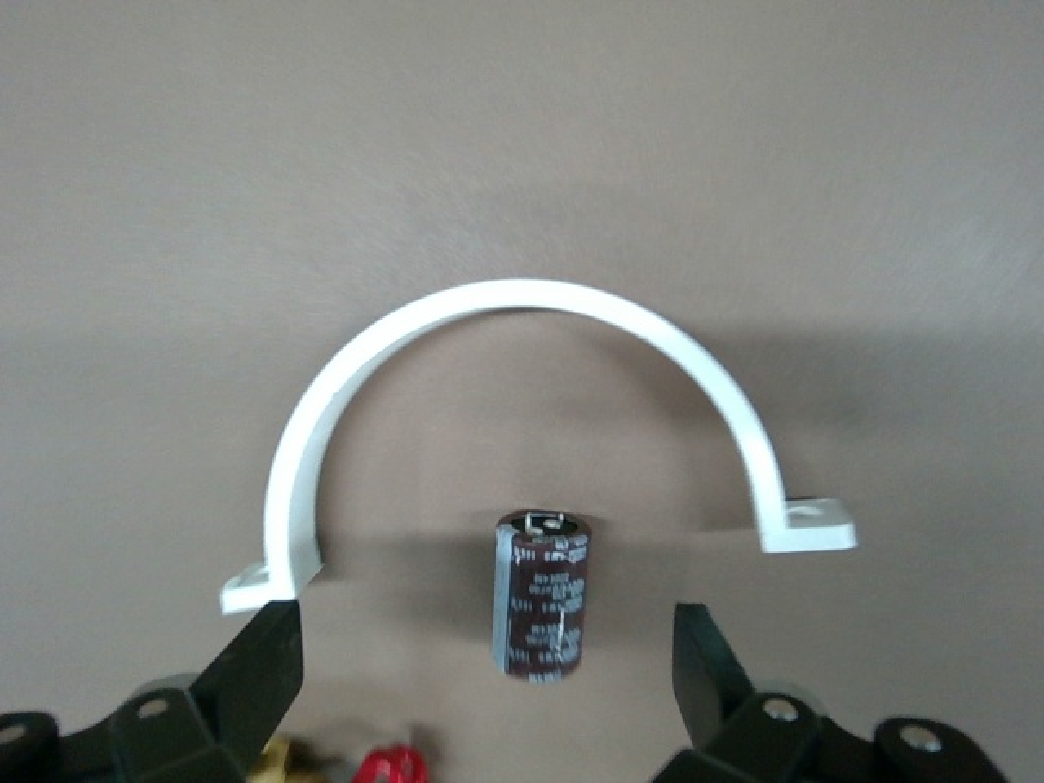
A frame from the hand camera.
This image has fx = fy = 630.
Kindly provide the distance between the dark maroon cylindrical electrolytic capacitor at (544, 594) and the white curved plastic clamp at (522, 294). Measure in mm. Digits only.
Answer:
90
For a two-finger grasp, how wide is the dark maroon cylindrical electrolytic capacitor, in mm? Digits only.
Answer:
29
